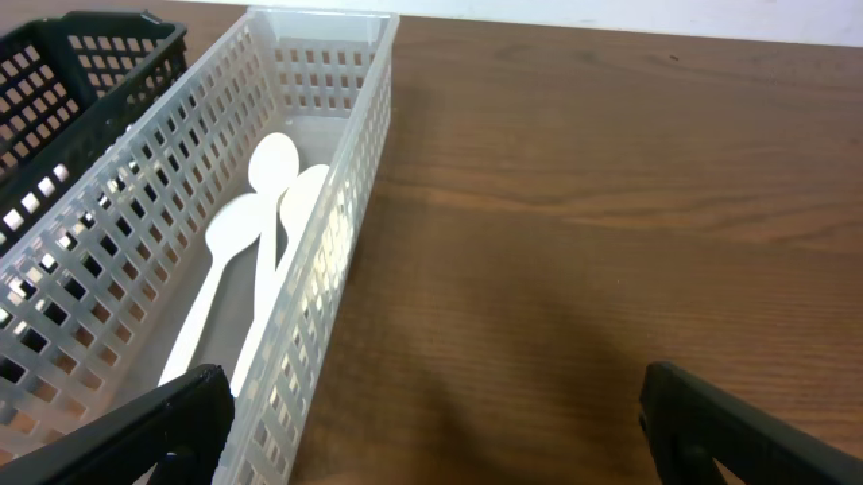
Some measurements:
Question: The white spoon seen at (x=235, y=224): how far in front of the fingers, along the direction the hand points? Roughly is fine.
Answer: 8 inches.

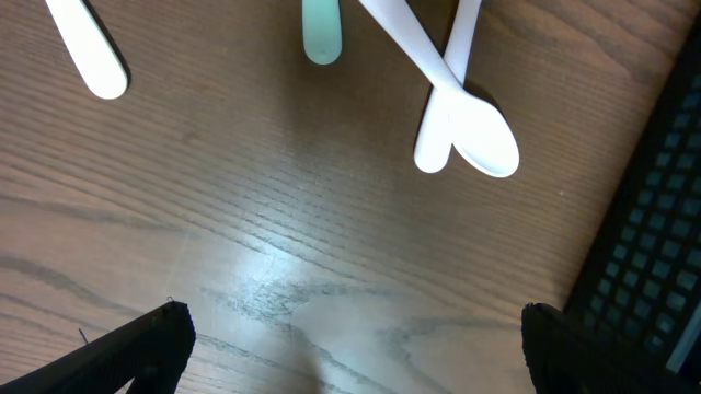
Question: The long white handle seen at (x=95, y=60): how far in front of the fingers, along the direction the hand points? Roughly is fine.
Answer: 6 inches.

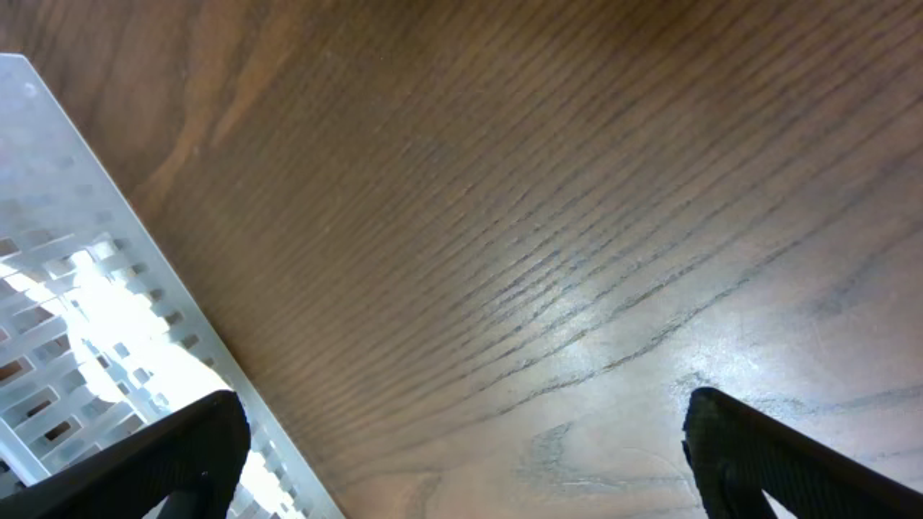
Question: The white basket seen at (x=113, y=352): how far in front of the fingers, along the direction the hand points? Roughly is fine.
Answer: 4 inches.

